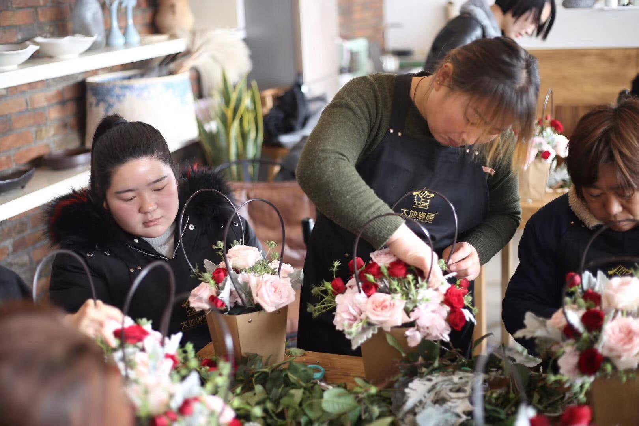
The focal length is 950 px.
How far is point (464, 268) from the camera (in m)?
2.558
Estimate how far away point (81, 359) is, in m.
1.781
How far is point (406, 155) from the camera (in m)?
2.643
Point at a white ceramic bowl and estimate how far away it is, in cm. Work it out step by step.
Position in the image: (64, 45)
Edge pixels: (32, 42), (92, 43)
Span in pixels = sqrt((92 - 32)^2 + (43 - 42)^2) = 60 px
True span: about 24.9 cm
Distance from the camera = focal length * true span / span in pixels = 950 * 24.9 / 60 = 394.2 cm
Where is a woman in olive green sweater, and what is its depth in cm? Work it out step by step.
Position in the image: (417, 157)
Edge pixels: (299, 346), (524, 50)
Span in pixels = sqrt((524 - 299)^2 + (346 - 50)^2) = 372 px
True span: about 102.1 cm
Distance from the camera = focal length * true span / span in pixels = 950 * 102.1 / 372 = 260.7 cm
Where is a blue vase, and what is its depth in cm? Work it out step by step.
Position in the image: (131, 28)
Edge pixels: (129, 4), (132, 45)
Span in pixels = sqrt((132 - 129)^2 + (45 - 4)^2) = 41 px
True span: about 19.8 cm
Distance from the camera = focal length * true span / span in pixels = 950 * 19.8 / 41 = 458.8 cm
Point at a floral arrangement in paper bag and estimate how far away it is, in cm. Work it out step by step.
Position in the image: (392, 301)
Edge pixels: (312, 293), (473, 308)
Span in pixels = sqrt((473 - 312)^2 + (308 - 293)^2) = 162 px
True span: about 38.7 cm
Distance from the camera = focal length * true span / span in pixels = 950 * 38.7 / 162 = 226.9 cm
